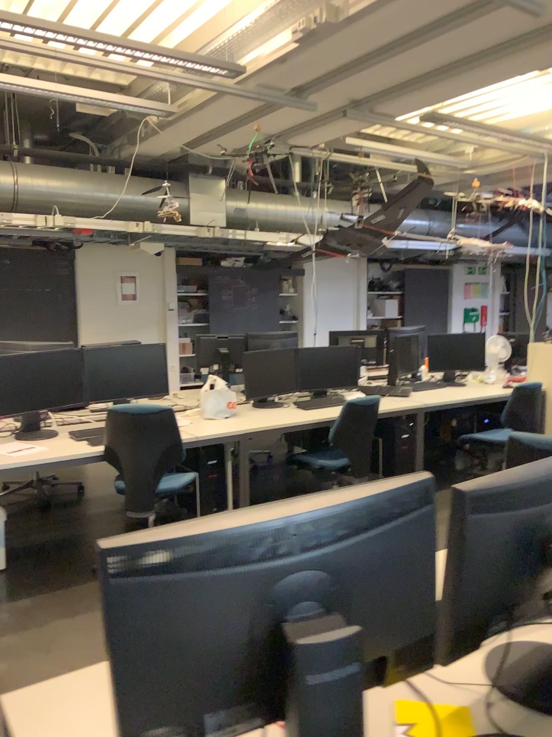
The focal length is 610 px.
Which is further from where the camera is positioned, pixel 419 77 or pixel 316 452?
pixel 316 452

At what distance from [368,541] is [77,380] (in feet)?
10.3

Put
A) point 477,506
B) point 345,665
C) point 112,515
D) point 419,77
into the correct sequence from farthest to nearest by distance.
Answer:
point 112,515, point 419,77, point 477,506, point 345,665

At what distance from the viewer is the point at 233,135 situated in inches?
193

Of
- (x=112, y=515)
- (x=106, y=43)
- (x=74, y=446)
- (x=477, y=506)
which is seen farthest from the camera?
(x=112, y=515)

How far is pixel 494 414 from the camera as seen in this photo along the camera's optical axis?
16.2ft

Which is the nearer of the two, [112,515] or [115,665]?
[115,665]

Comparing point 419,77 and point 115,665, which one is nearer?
point 115,665

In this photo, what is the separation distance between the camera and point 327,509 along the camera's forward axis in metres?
0.94

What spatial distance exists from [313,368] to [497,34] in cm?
264

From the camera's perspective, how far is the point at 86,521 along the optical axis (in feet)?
13.6

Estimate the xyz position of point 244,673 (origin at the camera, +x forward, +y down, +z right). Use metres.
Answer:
(0.89, 0.45, -0.05)

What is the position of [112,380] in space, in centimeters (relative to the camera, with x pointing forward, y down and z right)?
(396, 9, -107)

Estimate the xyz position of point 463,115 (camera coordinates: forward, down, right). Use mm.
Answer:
(4305, -1764, 1306)

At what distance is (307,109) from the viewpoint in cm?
418

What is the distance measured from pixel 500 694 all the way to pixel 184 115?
4.12 metres

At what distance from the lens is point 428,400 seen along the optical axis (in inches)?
188

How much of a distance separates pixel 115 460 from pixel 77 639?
0.87m

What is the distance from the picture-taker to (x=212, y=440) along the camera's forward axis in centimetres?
375

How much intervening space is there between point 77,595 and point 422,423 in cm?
278

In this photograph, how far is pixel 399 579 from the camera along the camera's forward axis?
3.26 feet

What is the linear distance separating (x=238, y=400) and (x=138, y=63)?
7.33 feet

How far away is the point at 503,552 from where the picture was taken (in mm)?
1176
